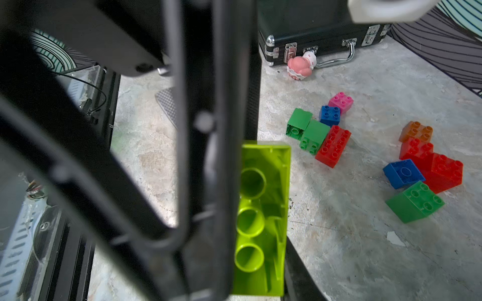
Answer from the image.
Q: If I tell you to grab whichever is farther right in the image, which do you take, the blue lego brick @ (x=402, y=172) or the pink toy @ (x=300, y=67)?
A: the blue lego brick
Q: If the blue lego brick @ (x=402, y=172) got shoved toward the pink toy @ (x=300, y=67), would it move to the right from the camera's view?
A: no
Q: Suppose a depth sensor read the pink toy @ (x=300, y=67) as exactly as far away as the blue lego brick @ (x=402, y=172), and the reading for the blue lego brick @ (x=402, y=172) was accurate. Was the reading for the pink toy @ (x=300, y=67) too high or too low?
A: too low
